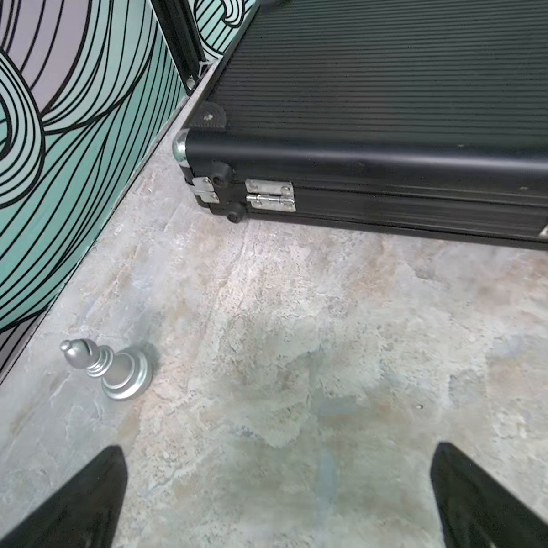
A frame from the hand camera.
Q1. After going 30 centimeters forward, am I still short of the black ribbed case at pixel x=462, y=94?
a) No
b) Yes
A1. a) No

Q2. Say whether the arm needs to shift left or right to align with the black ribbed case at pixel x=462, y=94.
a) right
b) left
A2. a) right

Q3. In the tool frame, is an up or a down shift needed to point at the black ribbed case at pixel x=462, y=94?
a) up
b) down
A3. a) up

